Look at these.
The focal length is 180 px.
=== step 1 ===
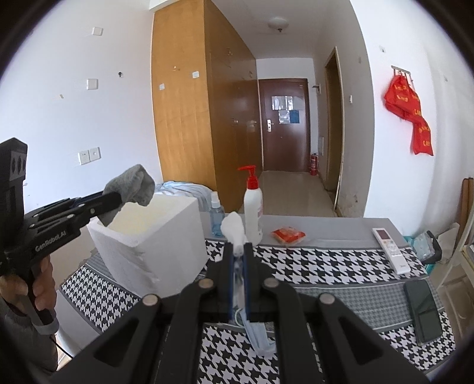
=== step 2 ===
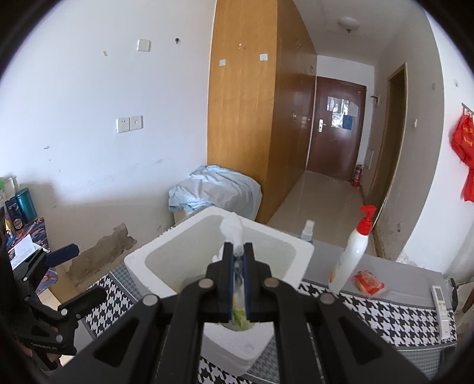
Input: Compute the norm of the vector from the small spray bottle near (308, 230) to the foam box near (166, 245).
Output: They're about 0.9 ft apart.
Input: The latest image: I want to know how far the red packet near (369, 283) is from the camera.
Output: Depth: 1.0 ft.
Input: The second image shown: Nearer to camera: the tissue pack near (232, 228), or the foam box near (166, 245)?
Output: That's the tissue pack.
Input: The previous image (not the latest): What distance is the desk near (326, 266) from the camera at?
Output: Its depth is about 1.2 ft.
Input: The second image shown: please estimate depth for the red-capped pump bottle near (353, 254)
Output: Looks like 0.9 ft.
